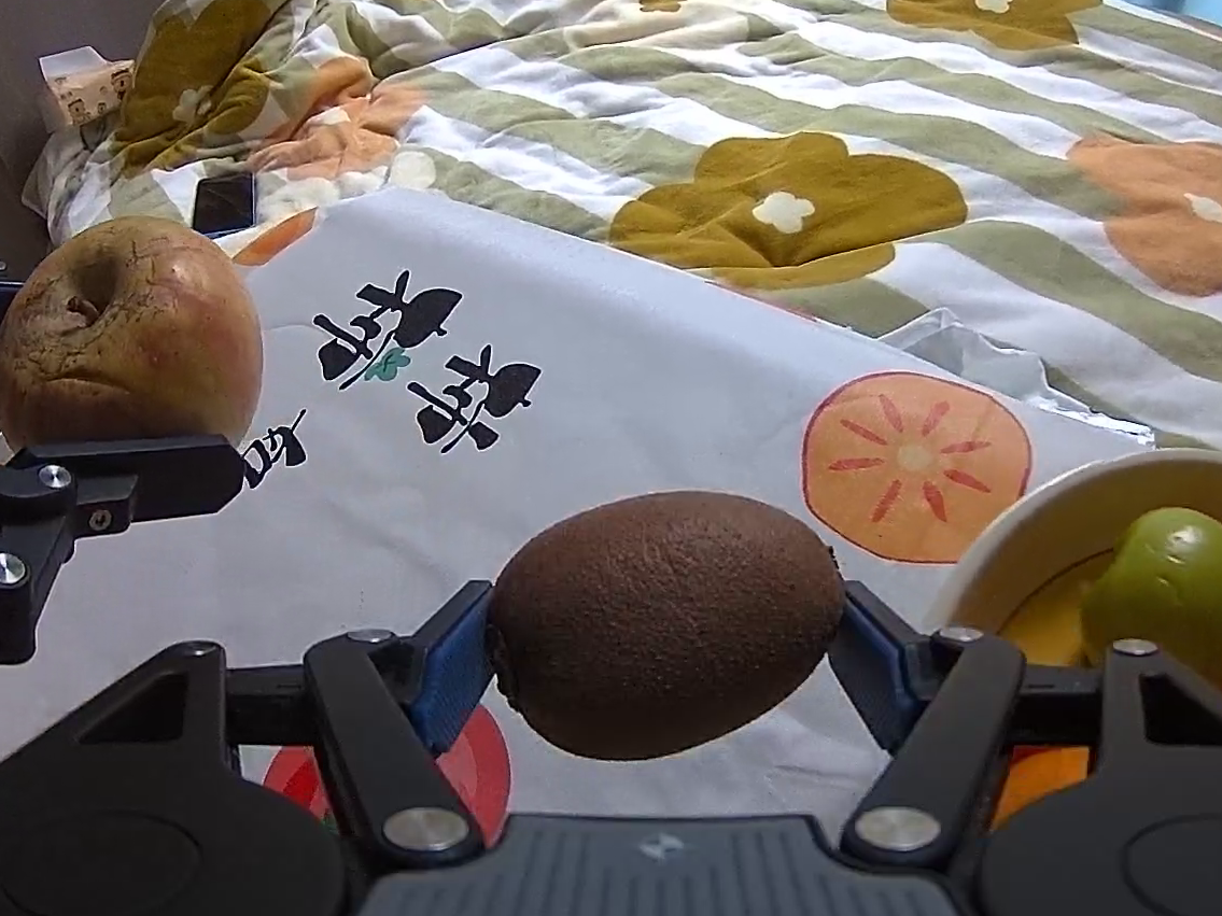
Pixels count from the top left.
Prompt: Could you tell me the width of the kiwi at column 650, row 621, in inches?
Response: My estimate is 2.2 inches.

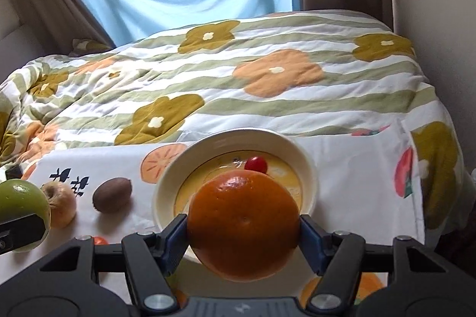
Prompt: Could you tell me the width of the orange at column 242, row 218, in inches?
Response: My estimate is 2.0 inches.

